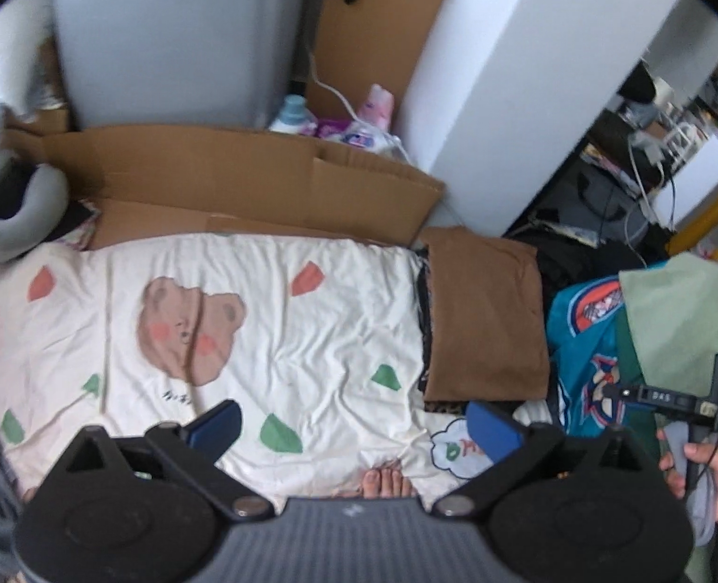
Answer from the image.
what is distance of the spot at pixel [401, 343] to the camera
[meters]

That's 0.637 meters.

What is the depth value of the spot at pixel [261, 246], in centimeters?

68.6 centimeters, roughly.

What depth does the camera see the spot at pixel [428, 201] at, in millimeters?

It's 652 millimeters away.

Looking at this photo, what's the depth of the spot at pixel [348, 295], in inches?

It's about 26.4 inches away.

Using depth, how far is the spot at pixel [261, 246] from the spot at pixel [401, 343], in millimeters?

Just about 341 millimeters.

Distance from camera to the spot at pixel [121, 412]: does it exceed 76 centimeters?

Nope

